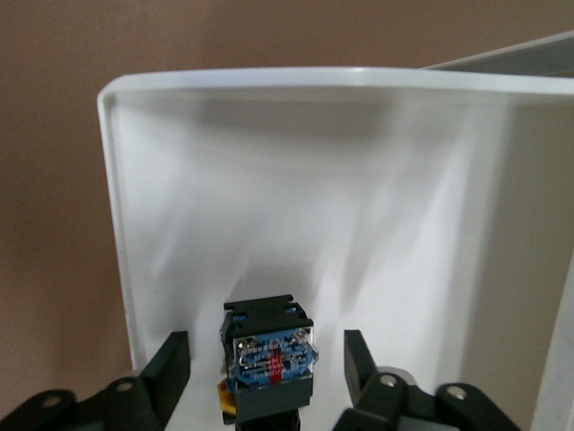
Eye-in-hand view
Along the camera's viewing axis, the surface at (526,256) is 7 inches out.
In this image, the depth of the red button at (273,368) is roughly 5 inches.
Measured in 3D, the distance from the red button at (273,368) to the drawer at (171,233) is 3 inches.
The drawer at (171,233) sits 6 inches from the camera.
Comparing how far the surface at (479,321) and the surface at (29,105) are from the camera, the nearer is the surface at (479,321).
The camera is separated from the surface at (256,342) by 5 inches.
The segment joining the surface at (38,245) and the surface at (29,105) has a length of 4 inches.
